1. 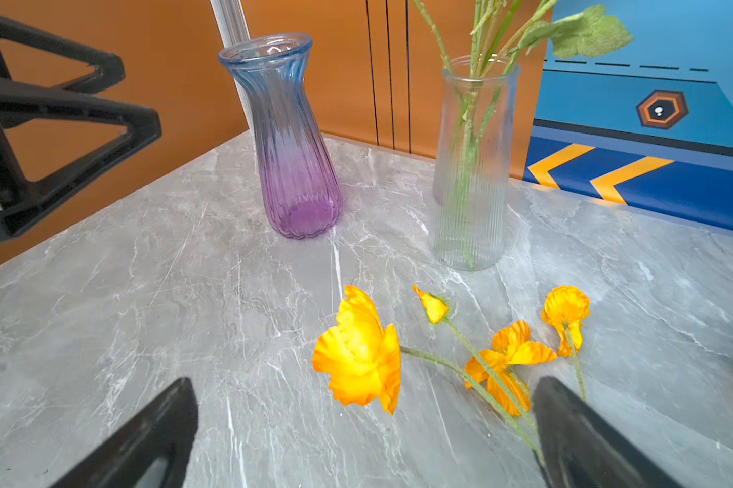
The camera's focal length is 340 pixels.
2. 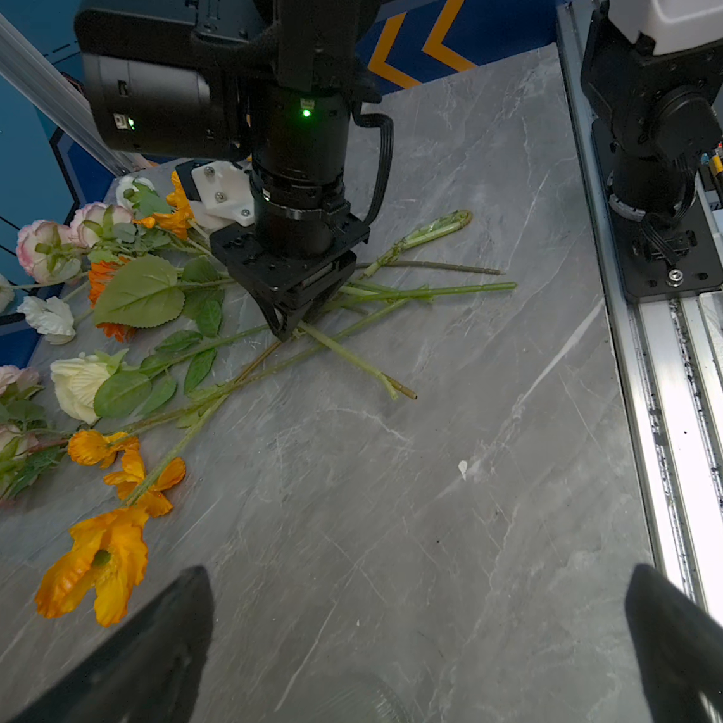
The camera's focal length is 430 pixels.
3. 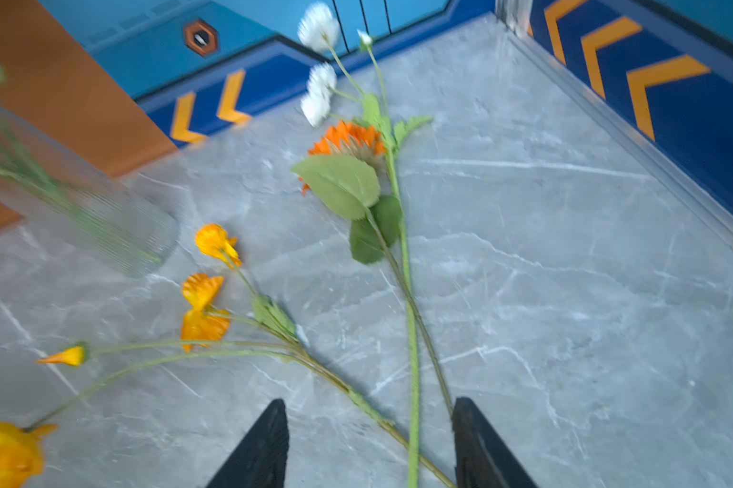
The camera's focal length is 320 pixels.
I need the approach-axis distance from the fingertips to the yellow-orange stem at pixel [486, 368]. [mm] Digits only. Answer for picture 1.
122
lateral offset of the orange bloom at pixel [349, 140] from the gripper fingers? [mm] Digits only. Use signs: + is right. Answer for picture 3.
-18
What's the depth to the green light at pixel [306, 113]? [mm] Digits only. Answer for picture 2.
222
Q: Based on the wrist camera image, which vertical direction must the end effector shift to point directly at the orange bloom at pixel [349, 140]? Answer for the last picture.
up
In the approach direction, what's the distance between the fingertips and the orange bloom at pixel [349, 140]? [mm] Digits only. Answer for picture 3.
281
